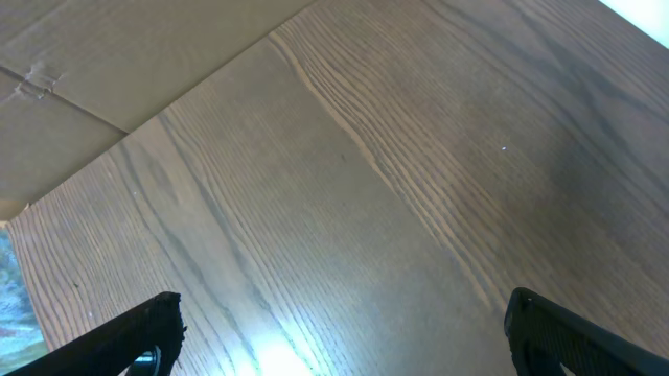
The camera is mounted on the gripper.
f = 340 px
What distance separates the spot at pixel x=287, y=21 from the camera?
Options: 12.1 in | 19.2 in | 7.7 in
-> 19.2 in
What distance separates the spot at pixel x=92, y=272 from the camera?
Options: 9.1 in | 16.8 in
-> 16.8 in
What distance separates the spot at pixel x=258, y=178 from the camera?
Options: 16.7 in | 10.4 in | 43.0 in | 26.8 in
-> 16.7 in
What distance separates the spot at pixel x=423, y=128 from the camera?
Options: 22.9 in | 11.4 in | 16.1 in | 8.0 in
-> 16.1 in
